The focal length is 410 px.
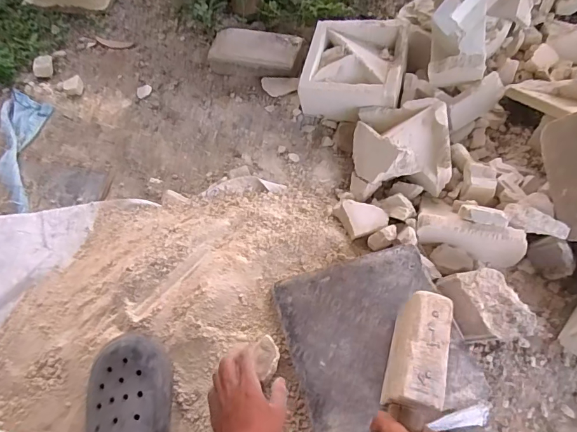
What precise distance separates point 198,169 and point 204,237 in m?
0.223

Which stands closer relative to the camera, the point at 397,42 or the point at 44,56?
the point at 397,42

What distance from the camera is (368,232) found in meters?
0.710

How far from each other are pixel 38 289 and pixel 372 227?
0.595 metres

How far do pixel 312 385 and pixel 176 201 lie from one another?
0.428 metres

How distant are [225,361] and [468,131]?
25.97 inches

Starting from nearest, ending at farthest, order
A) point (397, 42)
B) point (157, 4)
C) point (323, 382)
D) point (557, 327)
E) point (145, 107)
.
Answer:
point (323, 382)
point (557, 327)
point (397, 42)
point (145, 107)
point (157, 4)

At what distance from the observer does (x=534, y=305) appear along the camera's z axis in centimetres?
69.1

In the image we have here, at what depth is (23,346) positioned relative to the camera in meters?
0.666

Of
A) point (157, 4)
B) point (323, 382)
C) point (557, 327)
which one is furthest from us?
point (157, 4)

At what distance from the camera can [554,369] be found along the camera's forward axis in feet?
2.085

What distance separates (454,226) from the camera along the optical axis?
674 mm

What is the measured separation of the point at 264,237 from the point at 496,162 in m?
0.458

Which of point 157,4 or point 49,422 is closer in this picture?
point 49,422

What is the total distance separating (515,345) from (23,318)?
0.811 m

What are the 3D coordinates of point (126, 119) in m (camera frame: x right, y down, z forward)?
(-0.372, -0.221, 0.946)

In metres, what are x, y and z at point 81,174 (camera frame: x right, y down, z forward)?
(-0.435, -0.088, 0.865)

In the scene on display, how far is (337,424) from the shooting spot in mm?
543

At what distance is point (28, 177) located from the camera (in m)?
0.854

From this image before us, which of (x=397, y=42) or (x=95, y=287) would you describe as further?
(x=397, y=42)

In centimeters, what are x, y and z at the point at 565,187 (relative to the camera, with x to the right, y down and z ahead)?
(44.8, -4.6, 66.7)

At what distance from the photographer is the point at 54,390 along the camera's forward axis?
2.041 ft

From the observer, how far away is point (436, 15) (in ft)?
2.467
